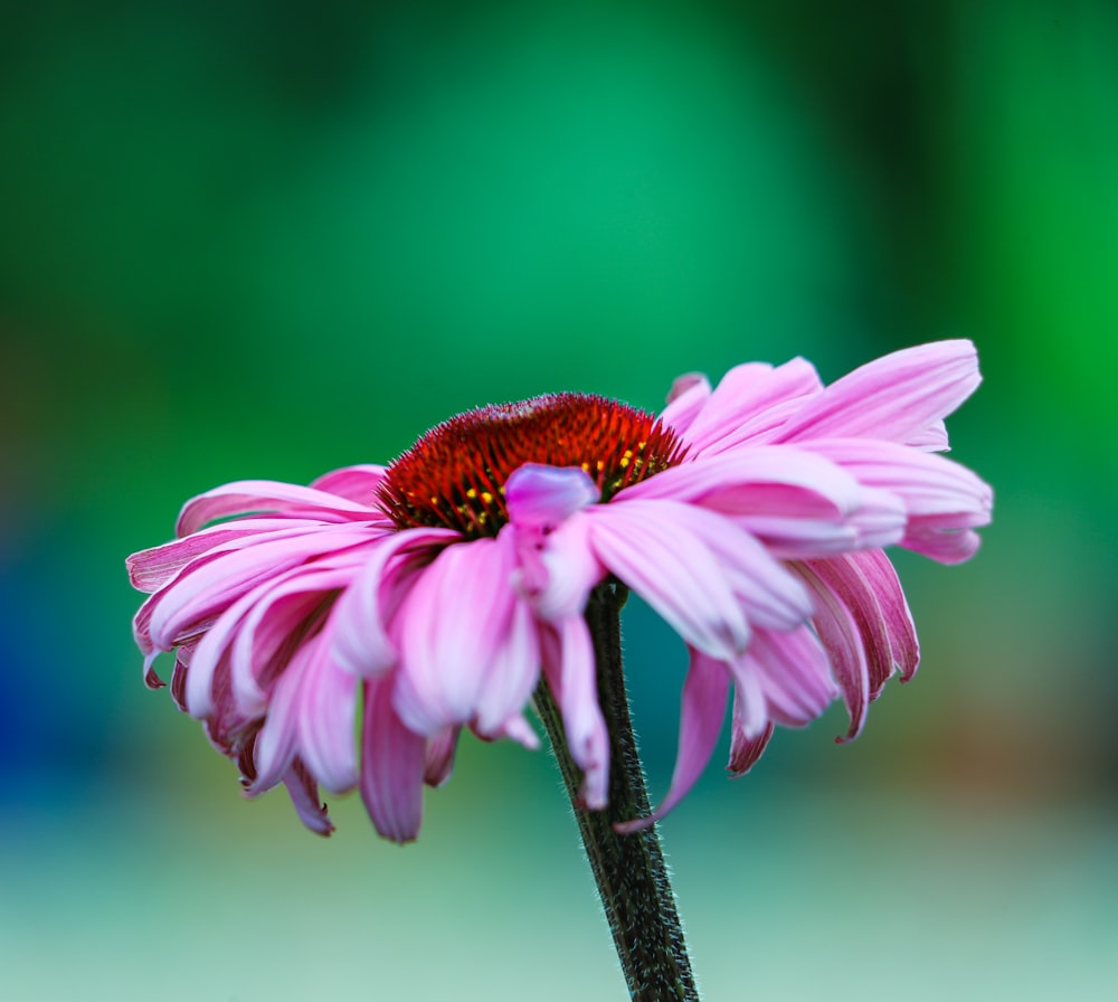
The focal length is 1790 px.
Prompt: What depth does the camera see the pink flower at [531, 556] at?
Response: 17.1 centimetres

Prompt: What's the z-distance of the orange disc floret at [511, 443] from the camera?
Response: 21.4 centimetres

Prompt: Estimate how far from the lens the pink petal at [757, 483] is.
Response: 17.6 centimetres

